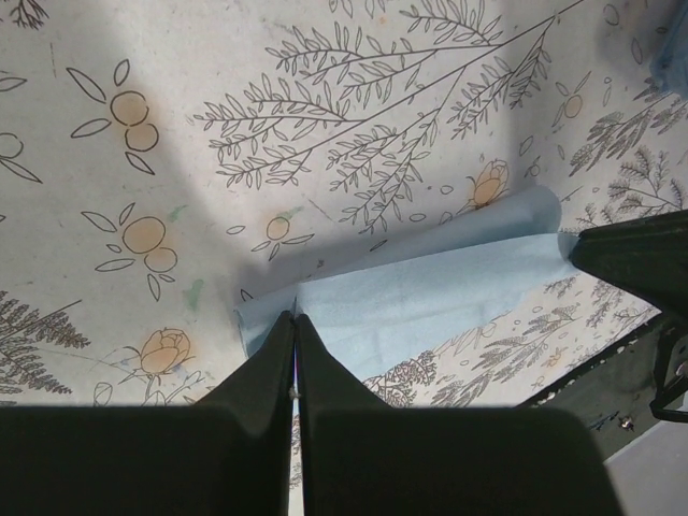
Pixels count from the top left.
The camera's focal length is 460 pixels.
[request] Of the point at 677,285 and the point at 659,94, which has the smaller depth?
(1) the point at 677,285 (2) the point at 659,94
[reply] 1
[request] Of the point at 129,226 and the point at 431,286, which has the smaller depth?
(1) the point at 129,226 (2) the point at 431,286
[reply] 1
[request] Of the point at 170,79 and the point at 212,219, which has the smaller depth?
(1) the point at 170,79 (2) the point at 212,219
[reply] 1
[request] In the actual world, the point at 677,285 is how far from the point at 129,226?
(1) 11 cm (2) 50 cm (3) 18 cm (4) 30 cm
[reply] 3
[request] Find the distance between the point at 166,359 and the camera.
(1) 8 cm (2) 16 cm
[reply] 2
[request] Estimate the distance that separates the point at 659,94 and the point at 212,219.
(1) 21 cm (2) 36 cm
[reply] 1
